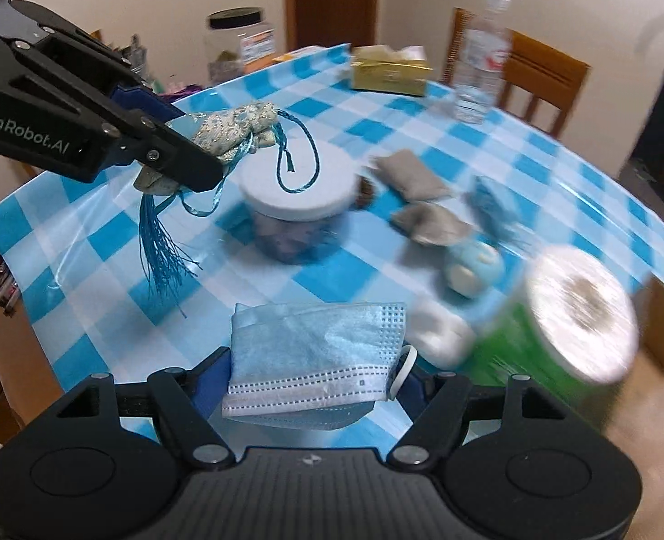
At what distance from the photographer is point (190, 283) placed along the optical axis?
10.97 inches

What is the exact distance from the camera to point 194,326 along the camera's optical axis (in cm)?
25.5

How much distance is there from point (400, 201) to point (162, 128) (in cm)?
28.6

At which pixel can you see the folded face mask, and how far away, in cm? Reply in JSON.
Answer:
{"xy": [319, 352], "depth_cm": 12.0}

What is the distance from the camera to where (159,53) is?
2.881 feet

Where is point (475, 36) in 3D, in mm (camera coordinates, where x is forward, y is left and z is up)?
(363, -206, 328)

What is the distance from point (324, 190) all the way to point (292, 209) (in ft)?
0.10

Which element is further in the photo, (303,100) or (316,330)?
(303,100)

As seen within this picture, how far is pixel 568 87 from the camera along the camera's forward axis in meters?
0.59

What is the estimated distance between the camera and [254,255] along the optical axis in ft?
0.98

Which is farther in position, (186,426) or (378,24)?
(378,24)

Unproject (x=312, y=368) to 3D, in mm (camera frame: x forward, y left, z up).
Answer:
(118, 7, -35)

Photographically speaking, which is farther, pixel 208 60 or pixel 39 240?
pixel 208 60

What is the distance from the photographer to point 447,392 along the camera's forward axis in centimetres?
8.7

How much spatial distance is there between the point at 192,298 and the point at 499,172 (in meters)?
0.40

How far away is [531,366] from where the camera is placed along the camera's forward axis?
17.3cm

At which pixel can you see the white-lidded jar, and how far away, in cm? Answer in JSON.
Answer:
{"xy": [296, 184], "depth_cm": 25.7}

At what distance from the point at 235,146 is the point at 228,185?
240 mm

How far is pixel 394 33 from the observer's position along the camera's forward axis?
5.788 feet
